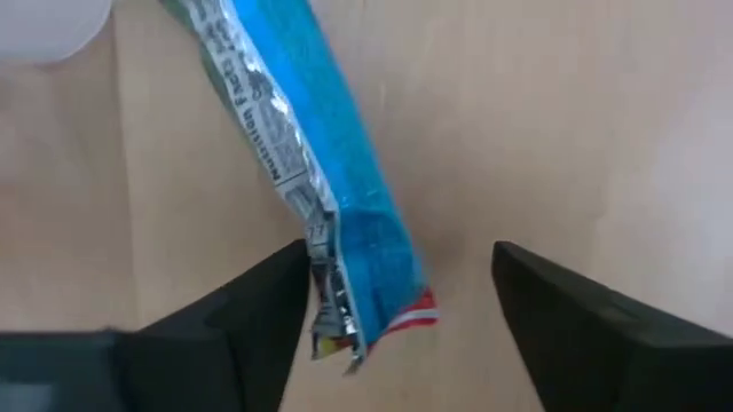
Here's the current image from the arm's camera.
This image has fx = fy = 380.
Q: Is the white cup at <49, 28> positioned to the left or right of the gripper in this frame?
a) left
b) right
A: a) left
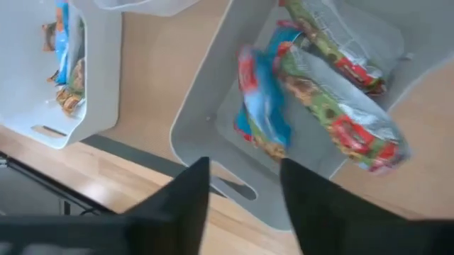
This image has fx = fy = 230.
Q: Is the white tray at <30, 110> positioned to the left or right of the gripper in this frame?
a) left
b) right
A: a) left
